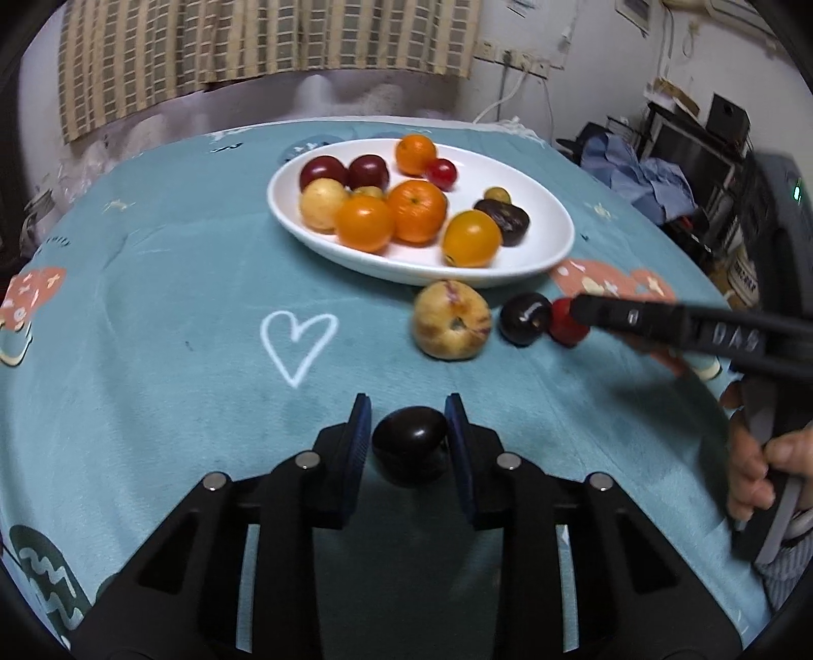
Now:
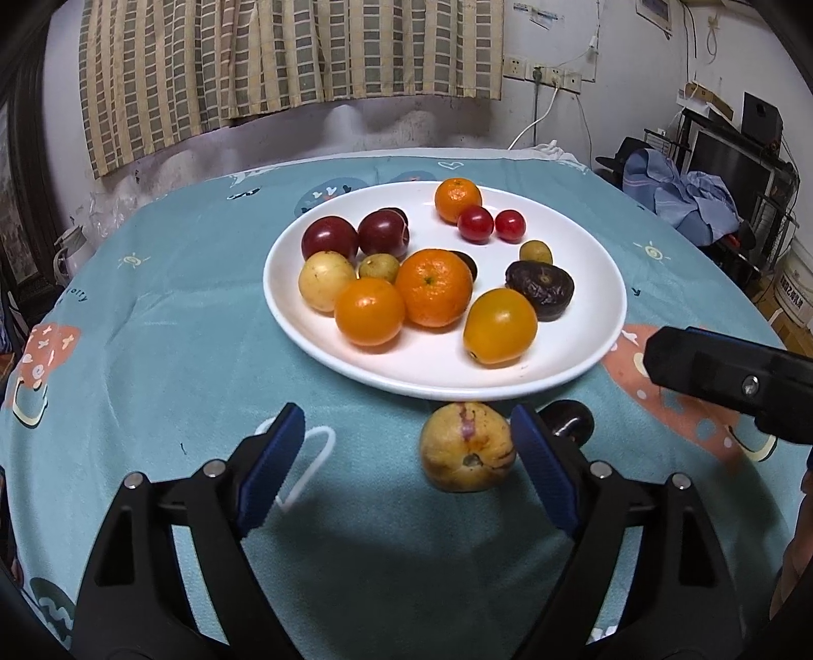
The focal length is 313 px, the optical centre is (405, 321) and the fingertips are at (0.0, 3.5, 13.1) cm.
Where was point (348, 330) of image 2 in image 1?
[347, 237]
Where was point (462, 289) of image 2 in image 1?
[440, 209]
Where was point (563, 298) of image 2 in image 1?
[521, 227]
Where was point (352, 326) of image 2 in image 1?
[351, 234]
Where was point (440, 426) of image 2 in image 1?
[430, 295]
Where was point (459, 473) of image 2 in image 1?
[447, 335]
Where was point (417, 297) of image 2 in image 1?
[404, 214]
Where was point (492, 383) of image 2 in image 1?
[467, 273]
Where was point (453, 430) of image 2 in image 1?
[441, 296]
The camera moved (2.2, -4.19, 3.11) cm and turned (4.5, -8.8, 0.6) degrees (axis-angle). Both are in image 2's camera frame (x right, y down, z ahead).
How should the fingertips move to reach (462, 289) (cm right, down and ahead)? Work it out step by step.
Same point in image 1: (440, 209)
Lens distortion: too large to triangulate
Estimated depth ≈ 16.6 cm
Right of the camera = (x - centre x) · depth / focal length = (462 - 405) · 16.6 / 313 = 3.0 cm
Down from the camera = (y - centre y) · depth / focal length = (289 - 321) · 16.6 / 313 = -1.7 cm
From the fingertips = (right, down, depth) - fingertips = (3.0, -1.7, 16.6) - (0.0, 3.5, 13.1) = (3.0, -5.2, 3.5) cm
Between the fingers? no
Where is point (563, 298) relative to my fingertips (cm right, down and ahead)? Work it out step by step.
Same point in image 1: (521, 227)
Lens distortion: too large to triangulate
Estimated depth ≈ 18.1 cm
Right of the camera ≈ 10.1 cm
Down from the camera ≈ -1.5 cm
From the fingertips = (right, down, depth) - fingertips = (10.1, -1.5, 18.1) - (0.0, 3.5, 13.1) = (10.1, -5.0, 5.0) cm
Between the fingers? no
